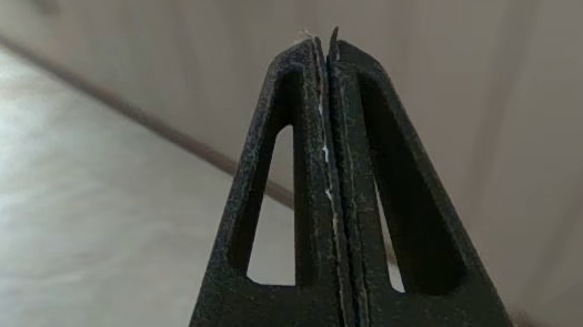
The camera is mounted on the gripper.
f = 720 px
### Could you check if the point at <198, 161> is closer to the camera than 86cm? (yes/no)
No

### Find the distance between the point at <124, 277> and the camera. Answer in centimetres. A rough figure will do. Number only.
131

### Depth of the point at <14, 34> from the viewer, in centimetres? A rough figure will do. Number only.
153

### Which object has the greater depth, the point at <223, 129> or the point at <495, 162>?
point at <223, 129>

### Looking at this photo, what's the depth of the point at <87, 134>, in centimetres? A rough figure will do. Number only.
147

